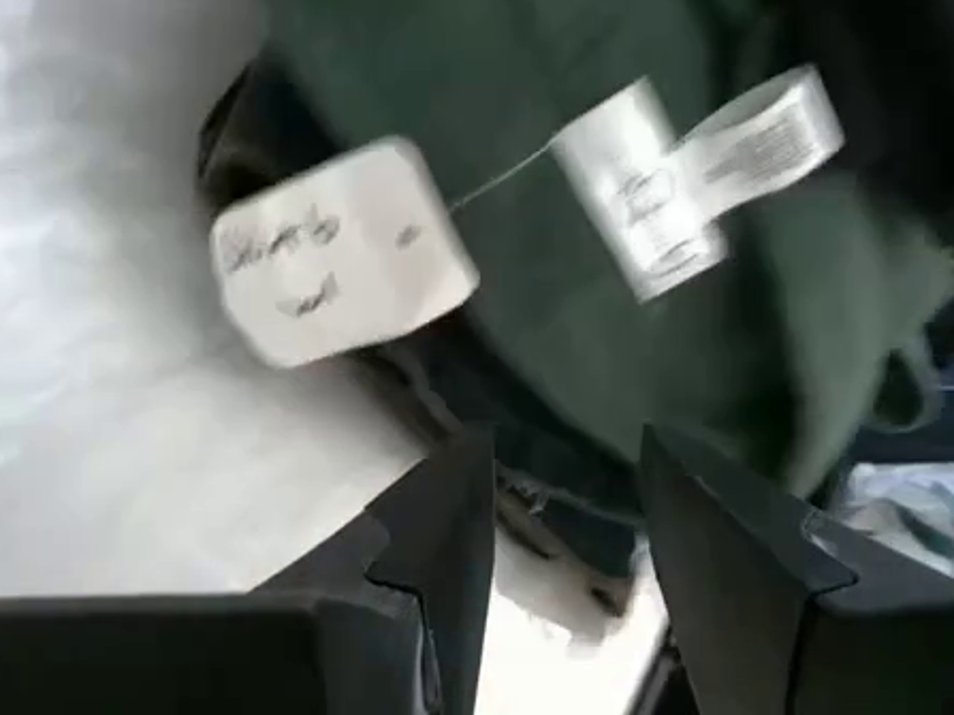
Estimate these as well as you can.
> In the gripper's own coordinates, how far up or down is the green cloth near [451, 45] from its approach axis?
Go 6.3 cm up.
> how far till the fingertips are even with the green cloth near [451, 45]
The green cloth near [451, 45]: 5.5 cm.
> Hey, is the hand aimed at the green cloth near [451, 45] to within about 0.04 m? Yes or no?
no
